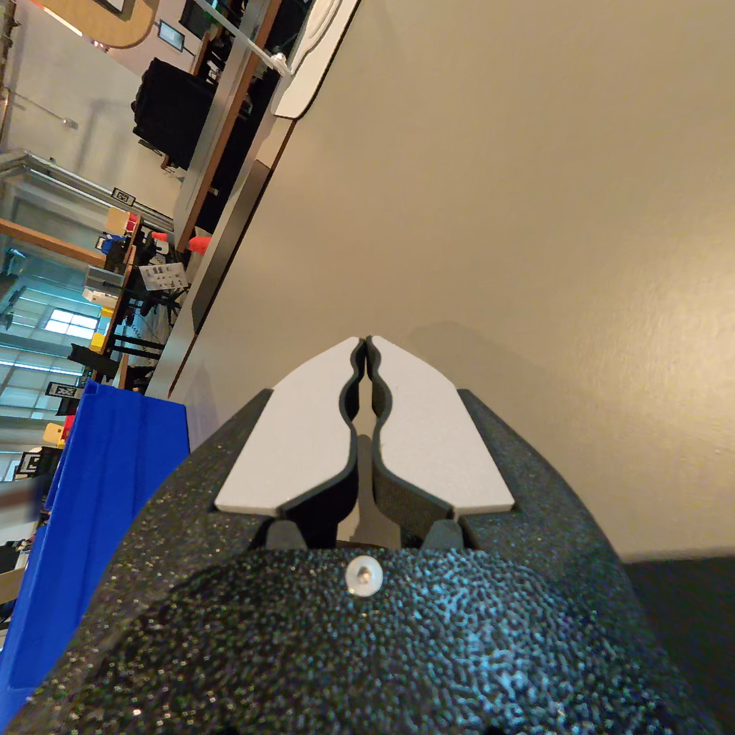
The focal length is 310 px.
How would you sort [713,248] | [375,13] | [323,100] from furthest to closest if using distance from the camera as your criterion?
[323,100]
[375,13]
[713,248]

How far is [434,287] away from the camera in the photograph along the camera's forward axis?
5.83 inches

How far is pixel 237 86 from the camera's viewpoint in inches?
48.92

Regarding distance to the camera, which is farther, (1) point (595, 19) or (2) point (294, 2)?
(2) point (294, 2)

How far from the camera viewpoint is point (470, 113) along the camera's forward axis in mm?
157

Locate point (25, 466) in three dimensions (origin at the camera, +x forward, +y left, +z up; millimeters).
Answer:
(3230, 3586, -1036)

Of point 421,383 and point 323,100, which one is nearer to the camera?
point 421,383

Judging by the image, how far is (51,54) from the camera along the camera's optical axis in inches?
193.93

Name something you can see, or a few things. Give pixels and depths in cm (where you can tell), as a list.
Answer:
- square black-and-white marker cards (123, 195)
- tan table (517, 199): 12.7 cm

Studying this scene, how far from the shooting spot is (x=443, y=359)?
0.14m

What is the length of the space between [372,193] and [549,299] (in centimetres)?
14.7

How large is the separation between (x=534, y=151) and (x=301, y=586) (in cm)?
16.5

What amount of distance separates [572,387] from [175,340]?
0.62m

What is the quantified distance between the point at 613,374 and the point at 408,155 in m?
0.17

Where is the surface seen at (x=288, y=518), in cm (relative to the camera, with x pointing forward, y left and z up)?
(6.3, 1.6, -3.1)

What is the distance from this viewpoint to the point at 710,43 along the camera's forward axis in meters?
0.09

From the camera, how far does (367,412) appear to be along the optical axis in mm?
161

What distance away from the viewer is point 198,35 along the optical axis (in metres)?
4.22
